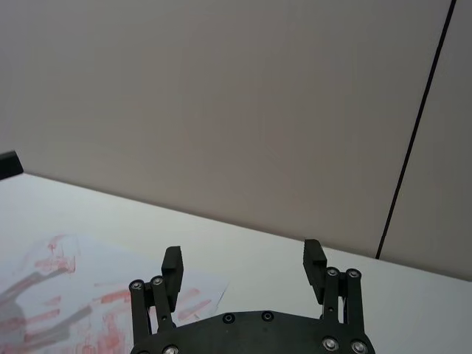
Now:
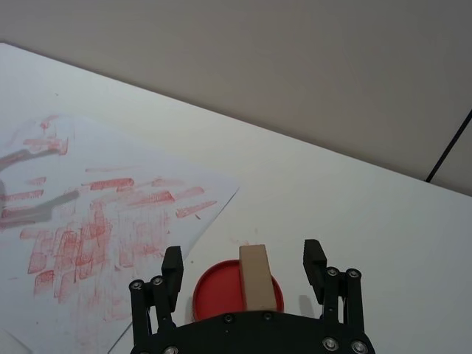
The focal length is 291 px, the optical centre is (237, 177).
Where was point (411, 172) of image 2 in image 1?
[365, 250]
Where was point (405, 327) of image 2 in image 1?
out of view
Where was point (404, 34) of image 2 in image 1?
[335, 152]
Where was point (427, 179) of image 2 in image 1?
[376, 256]
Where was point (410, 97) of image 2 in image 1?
[350, 194]
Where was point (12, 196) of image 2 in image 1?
[31, 319]
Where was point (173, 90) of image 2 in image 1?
[161, 200]
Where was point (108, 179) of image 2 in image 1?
[116, 291]
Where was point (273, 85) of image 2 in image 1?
[245, 192]
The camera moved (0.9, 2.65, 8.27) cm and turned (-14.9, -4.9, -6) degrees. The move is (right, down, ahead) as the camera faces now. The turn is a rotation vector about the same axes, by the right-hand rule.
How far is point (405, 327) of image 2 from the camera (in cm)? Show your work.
Match in image 1: out of view, so can't triangulate
Depth: about 20.6 cm
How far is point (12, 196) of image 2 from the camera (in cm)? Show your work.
Match in image 1: (31, 319)
Lens distortion: small
Without the rotation = (31, 319) rotated by (14.9, 4.9, 6) degrees = (71, 212)
Shift in x = 71 - 12 = 59 px
Pixels from centre = 71 - 237 = -166 px
Depth = (focal length * move right - pixels from centre * move ahead) / shift = (291 * 0.9 - (-166) * 8.27) / 59 = (261.9 - (-1372.82)) / 59 = 1634.72 / 59 = 27.7 cm
